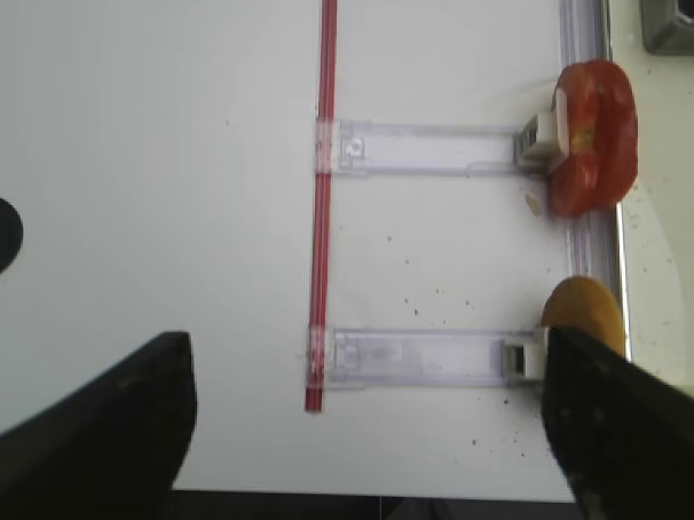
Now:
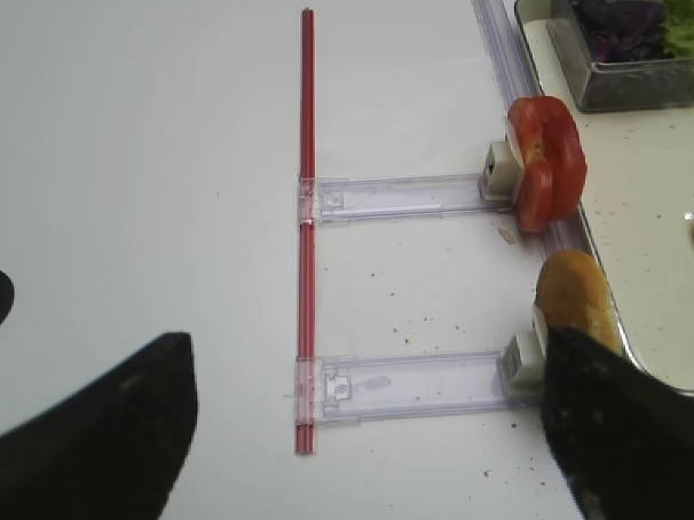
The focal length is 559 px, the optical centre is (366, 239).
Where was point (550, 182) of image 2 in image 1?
[593, 181]
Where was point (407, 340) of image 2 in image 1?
[416, 311]
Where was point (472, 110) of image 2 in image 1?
[523, 34]
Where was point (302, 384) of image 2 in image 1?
[314, 350]
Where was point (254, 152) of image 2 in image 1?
[269, 71]
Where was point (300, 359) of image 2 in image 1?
[312, 325]
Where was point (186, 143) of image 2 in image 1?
[191, 50]
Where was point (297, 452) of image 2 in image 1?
[306, 410]
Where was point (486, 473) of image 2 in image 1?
[474, 441]
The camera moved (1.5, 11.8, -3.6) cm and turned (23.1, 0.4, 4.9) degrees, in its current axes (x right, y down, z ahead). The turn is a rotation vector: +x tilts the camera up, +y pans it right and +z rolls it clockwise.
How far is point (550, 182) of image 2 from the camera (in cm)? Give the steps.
Match in image 1: (593, 181)
Lens distortion: small
Corrected for the turn = (593, 181) rotated by (-23.1, -0.4, -4.9) degrees = (600, 391)
Parallax in y = 391 − 182 = 209 px
Pixels from centre = 391 − 239 = 152 px
Depth = (focal length × move down − pixels from centre × move ahead) / parallax = (559 × 11.8 − 152 × (-3.6)) / 209 = (6596.2 − (-547.2)) / 209 = 7143.4 / 209 = 34.2 cm
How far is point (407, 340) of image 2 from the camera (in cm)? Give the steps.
Match in image 1: (416, 311)
Lens distortion: small
Corrected for the turn = (416, 311) rotated by (-23.1, -0.4, -4.9) degrees = (437, 562)
Parallax in y = 562 − 340 = 222 px
Pixels from centre = 562 − 239 = 323 px
Depth = (focal length × move down − pixels from centre × move ahead) / parallax = (559 × 11.8 − 323 × (-3.6)) / 222 = (6596.2 − (-1162.8)) / 222 = 7759 / 222 = 35.0 cm
